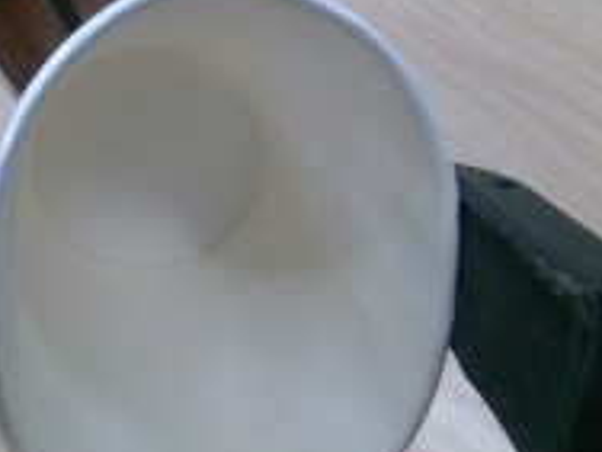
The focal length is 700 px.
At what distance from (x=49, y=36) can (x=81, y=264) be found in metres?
0.11

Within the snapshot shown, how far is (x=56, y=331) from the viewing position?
0.10 metres

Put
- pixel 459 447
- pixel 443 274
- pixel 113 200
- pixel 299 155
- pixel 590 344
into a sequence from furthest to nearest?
pixel 459 447
pixel 113 200
pixel 299 155
pixel 443 274
pixel 590 344

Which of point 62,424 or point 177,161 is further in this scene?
point 177,161

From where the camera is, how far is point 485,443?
204 mm

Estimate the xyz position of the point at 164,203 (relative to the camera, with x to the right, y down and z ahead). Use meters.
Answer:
(-0.031, -0.005, 0.159)

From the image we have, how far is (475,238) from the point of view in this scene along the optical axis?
91mm

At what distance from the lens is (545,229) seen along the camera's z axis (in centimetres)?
8.6

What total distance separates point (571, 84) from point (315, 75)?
0.523ft

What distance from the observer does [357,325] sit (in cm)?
10.9

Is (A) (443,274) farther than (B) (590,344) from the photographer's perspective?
Yes

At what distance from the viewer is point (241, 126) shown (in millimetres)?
154

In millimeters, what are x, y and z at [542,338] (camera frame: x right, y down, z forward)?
(25, 11, 81)

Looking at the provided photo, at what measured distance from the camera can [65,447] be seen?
0.09m

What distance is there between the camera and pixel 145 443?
9.7 centimetres

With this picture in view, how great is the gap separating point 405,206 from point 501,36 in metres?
0.16

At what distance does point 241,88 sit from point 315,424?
2.79 inches

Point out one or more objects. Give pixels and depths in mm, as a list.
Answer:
- cup (219, 264): 159 mm
